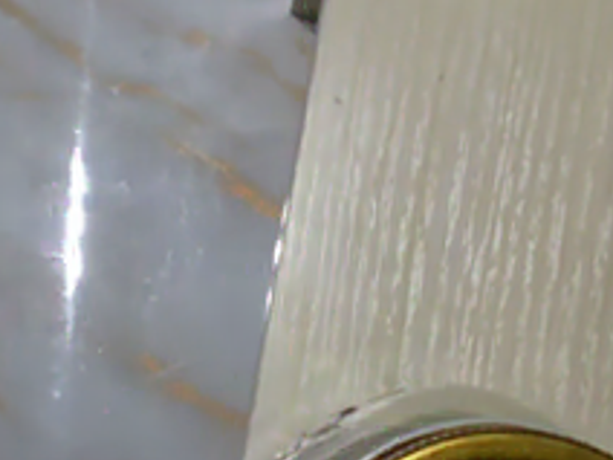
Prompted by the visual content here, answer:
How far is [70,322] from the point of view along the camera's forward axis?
54.9 cm

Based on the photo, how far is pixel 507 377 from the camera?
0.304 m

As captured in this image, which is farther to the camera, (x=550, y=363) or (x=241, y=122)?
(x=241, y=122)

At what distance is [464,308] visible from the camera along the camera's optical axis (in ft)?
0.997

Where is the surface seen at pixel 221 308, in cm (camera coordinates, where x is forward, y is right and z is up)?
(55.8, -3.6, -3.3)

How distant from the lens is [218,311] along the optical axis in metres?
0.558

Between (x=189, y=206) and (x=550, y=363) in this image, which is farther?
(x=189, y=206)

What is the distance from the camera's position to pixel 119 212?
1.827 feet

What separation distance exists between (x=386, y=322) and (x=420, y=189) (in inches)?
1.24

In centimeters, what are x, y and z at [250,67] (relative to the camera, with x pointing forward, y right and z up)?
(57.1, -2.5, 6.9)

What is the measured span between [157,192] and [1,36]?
94 mm

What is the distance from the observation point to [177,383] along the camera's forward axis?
1.812 ft

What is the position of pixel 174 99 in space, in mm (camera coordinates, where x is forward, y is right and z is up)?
(565, -57, 56)

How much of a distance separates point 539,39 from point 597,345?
0.072 meters

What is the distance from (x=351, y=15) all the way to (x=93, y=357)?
0.919ft

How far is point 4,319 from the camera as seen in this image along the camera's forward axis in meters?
0.546

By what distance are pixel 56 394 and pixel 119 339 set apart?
0.118ft

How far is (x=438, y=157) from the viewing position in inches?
12.08

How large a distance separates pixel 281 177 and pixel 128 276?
78 mm

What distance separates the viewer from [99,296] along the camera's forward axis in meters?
0.552
